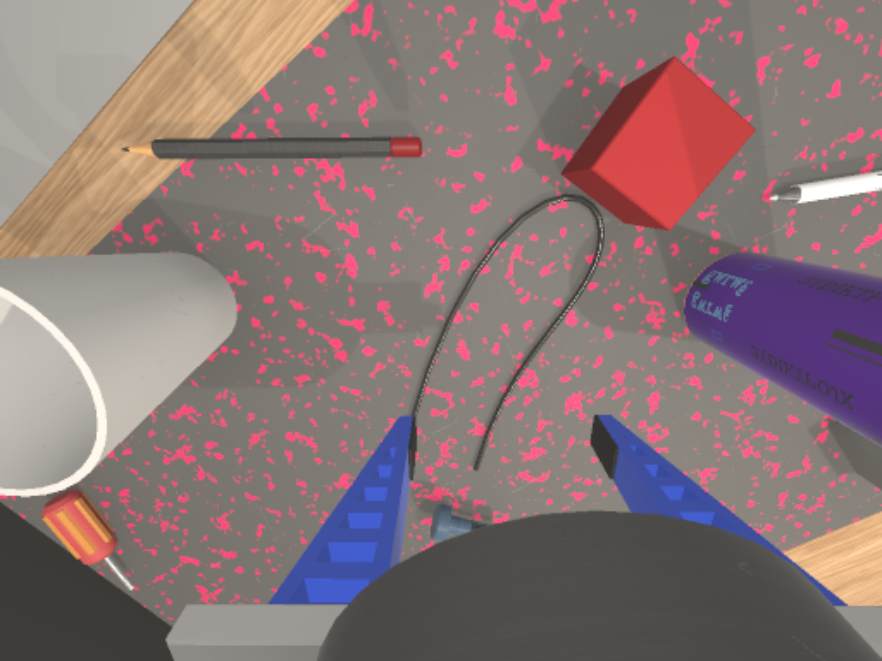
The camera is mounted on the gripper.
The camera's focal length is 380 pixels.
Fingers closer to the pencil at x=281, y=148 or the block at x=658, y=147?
the block
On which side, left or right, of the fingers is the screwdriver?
left
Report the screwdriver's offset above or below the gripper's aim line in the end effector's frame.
14.0cm down
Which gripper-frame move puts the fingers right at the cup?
12.9cm left; 2.5cm up; 1.0cm forward
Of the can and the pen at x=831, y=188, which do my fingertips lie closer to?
the can
